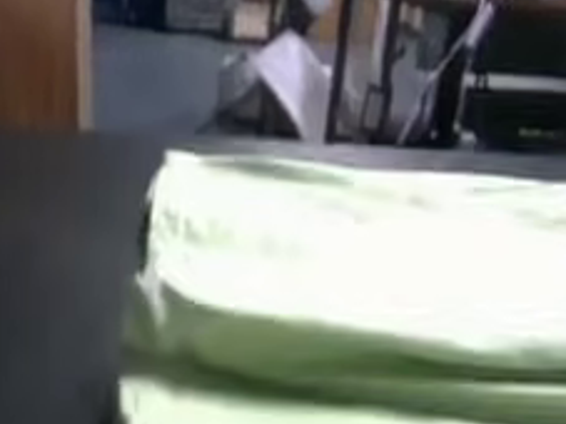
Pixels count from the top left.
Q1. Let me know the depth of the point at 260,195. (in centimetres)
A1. 43.6 centimetres

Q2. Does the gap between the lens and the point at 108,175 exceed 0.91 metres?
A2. no

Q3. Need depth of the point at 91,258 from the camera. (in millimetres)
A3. 374 millimetres

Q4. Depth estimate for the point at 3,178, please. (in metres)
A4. 0.465 metres

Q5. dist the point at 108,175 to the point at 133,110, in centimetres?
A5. 360.1 centimetres

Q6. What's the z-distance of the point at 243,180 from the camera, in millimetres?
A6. 449 millimetres

